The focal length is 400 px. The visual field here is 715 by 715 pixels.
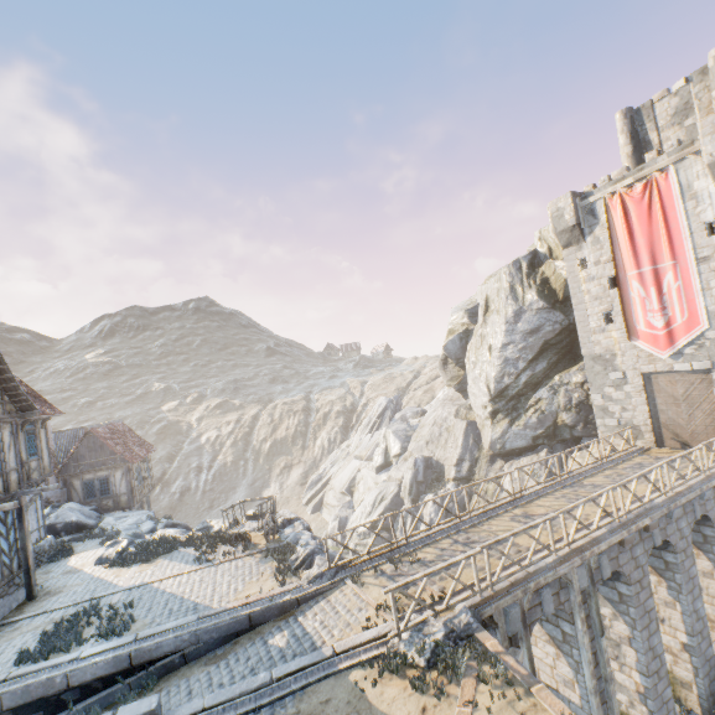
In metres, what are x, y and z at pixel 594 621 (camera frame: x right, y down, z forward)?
(7.22, 8.07, 12.00)

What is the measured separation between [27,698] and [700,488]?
22587 millimetres

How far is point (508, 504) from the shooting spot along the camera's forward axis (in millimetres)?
16149

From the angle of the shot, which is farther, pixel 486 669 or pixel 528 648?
pixel 528 648

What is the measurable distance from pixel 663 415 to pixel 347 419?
47.1 metres

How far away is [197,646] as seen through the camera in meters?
11.2

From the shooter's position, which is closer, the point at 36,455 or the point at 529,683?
the point at 529,683

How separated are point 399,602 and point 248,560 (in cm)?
726

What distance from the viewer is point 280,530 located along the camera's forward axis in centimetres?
1778

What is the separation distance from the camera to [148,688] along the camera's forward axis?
10632 mm

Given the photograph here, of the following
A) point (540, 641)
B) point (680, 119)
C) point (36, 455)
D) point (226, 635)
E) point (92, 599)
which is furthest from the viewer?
point (680, 119)

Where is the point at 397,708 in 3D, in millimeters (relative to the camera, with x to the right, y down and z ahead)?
(755, 6681, 7497)

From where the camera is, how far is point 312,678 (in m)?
8.50

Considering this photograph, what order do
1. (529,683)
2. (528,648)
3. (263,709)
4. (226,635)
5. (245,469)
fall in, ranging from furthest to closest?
(245,469)
(226,635)
(528,648)
(263,709)
(529,683)

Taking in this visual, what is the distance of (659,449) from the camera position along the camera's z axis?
20.4 m

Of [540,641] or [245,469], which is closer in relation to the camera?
[540,641]

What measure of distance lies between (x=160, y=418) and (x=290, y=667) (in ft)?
233

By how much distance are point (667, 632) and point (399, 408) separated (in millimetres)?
33751

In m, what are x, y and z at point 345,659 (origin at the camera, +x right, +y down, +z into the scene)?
(-0.28, 6.89, 8.98)

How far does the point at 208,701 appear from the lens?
8.27 metres

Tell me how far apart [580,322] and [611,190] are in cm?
725

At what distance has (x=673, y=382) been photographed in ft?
64.8

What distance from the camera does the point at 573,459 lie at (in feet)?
61.3
